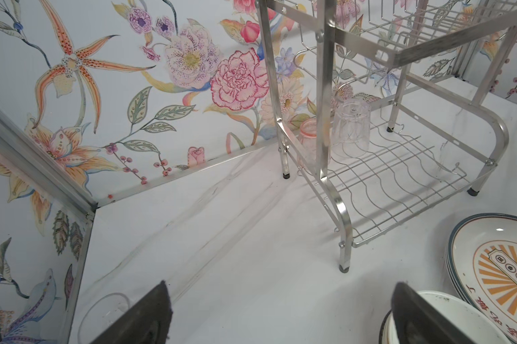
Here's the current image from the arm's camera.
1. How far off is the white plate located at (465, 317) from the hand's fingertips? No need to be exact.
~28 cm
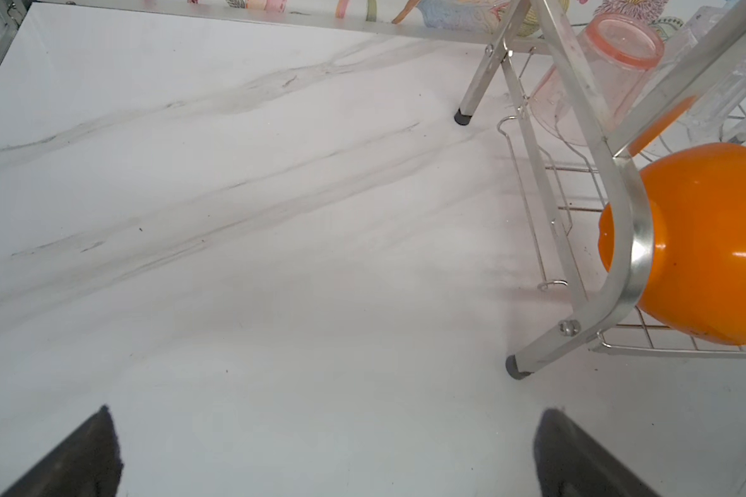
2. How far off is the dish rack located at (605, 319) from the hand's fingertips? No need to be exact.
~19 cm
